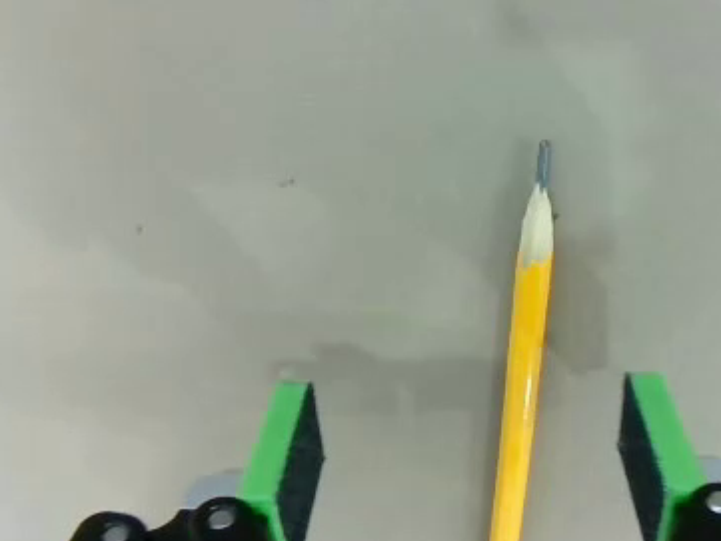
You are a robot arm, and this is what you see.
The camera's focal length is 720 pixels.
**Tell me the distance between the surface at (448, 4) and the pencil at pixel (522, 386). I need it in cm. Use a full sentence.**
The vector from the surface at (448, 4) to the pencil at pixel (522, 386) has a length of 8.7 cm.

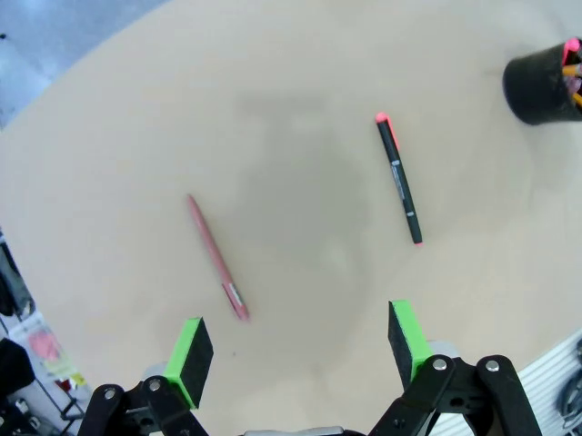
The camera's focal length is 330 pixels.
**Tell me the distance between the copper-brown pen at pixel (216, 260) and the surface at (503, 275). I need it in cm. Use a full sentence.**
The vector from the copper-brown pen at pixel (216, 260) to the surface at (503, 275) has a length of 32.4 cm.

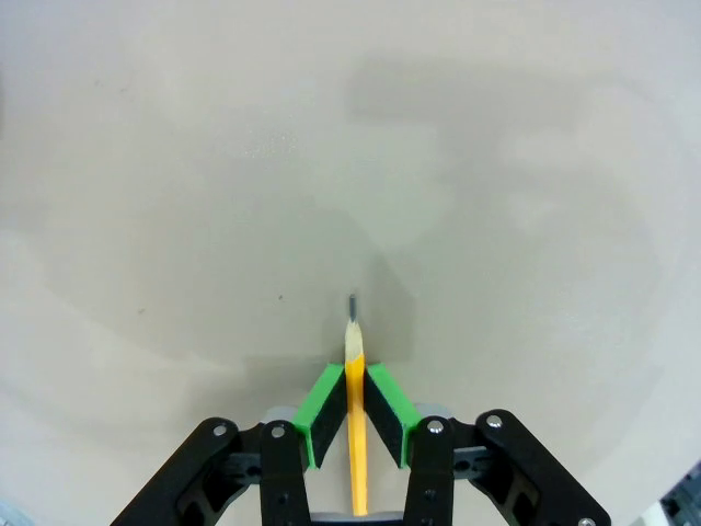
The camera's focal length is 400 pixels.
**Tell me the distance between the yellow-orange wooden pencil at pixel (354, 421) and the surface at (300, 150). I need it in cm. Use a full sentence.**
The vector from the yellow-orange wooden pencil at pixel (354, 421) to the surface at (300, 150) has a length of 10.9 cm.

